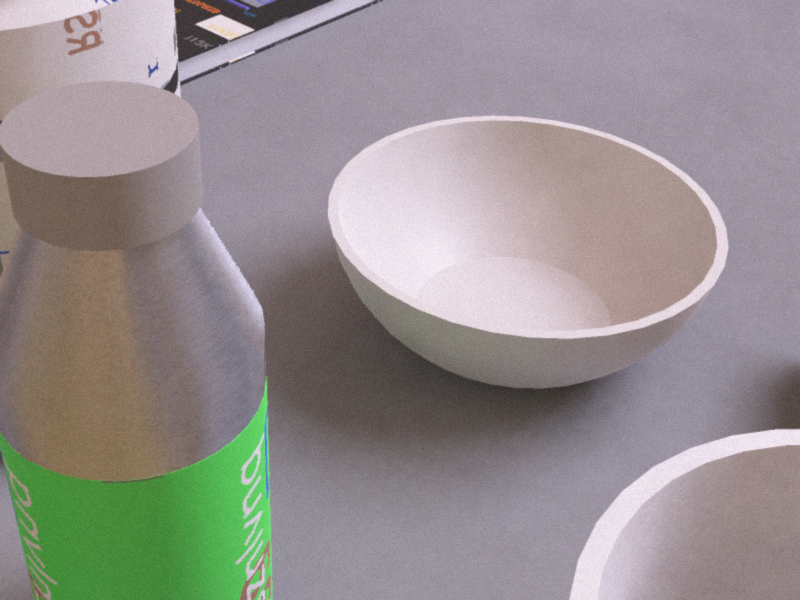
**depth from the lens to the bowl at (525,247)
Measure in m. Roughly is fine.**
The distance between the camera and the bowl at (525,247) comes out to 0.38 metres.

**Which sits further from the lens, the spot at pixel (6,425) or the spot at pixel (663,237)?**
From the camera's viewpoint, the farther of the spot at pixel (663,237) and the spot at pixel (6,425) is the spot at pixel (663,237).

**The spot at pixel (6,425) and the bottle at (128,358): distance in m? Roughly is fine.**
The spot at pixel (6,425) and the bottle at (128,358) are 0.03 metres apart.

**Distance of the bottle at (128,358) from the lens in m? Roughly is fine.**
The picture puts the bottle at (128,358) at a depth of 0.18 metres.

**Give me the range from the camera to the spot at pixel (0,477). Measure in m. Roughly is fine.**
The spot at pixel (0,477) has a depth from the camera of 0.29 metres.

